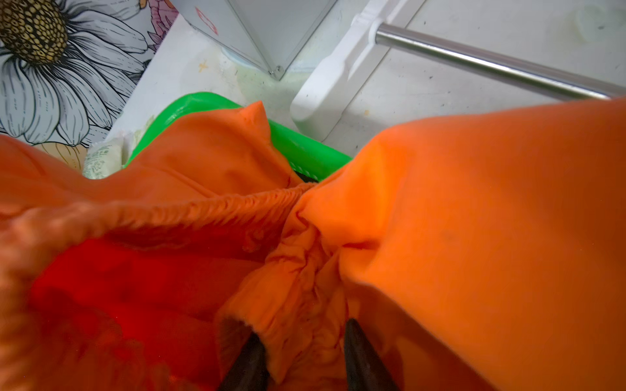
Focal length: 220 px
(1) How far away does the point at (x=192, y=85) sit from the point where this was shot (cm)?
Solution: 36.6 cm
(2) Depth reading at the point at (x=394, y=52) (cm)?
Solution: 24.5 cm
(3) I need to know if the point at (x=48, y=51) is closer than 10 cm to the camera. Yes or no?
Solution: No
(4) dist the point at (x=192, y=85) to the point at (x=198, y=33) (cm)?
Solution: 9.9 cm
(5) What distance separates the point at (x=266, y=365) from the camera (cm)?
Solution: 7.7 cm
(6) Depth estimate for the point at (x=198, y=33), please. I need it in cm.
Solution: 38.7 cm
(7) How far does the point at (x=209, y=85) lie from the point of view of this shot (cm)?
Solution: 34.9 cm
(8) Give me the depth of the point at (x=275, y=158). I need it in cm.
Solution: 14.9 cm
